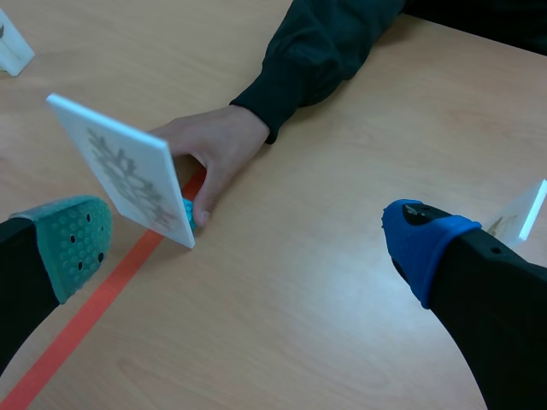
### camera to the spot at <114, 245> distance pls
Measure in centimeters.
33.4 cm

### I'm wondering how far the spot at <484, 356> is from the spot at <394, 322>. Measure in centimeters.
24.7 cm

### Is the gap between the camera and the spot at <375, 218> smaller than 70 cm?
yes

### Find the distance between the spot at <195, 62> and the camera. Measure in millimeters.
479 mm

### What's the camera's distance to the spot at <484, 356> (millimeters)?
73 mm

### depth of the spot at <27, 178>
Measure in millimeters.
370 mm

